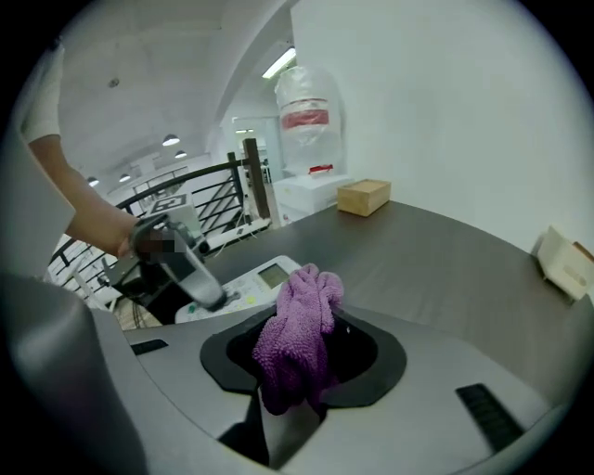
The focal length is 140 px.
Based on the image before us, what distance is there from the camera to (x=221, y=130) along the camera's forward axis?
118.36 inches

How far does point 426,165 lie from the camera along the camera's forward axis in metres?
0.368

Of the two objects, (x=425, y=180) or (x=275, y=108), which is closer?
(x=425, y=180)

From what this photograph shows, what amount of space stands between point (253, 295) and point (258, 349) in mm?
171

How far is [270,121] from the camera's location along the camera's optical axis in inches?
136.42

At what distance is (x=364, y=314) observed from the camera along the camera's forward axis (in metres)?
0.173

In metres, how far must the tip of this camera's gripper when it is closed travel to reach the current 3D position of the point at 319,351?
0.043

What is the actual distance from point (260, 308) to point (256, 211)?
220.1 centimetres

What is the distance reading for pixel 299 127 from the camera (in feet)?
1.465

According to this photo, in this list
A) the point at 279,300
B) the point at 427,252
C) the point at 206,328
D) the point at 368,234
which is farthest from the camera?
the point at 368,234

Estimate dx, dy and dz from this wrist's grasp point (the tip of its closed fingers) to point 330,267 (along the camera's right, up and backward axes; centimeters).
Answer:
(6.0, -0.9, -15.3)

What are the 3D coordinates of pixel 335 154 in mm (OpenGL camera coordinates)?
(136, 338, -529)

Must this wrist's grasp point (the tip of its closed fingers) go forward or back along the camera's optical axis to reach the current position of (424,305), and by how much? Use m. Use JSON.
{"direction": "forward", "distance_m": 0.052}

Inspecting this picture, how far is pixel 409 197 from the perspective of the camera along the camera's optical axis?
0.469 m

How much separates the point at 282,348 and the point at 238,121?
495.0 centimetres

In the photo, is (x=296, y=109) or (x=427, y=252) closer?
(x=427, y=252)

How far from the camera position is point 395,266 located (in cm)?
23.6

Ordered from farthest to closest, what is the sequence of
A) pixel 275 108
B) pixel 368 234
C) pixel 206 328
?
pixel 275 108 > pixel 368 234 > pixel 206 328

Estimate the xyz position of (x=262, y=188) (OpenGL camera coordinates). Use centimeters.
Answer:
(-58.7, 67.2, -192.0)

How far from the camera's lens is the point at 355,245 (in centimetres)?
31.1

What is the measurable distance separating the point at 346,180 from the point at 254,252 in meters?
0.483

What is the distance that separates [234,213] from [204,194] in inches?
26.79

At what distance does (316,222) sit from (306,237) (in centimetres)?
8.9

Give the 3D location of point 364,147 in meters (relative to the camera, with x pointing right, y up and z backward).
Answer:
(0.267, 0.384, -0.521)

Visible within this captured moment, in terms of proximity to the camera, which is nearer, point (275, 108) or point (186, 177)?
point (186, 177)

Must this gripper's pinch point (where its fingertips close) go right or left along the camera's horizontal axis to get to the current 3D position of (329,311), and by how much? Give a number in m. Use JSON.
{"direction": "right", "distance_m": 0.025}

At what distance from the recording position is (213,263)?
305 millimetres
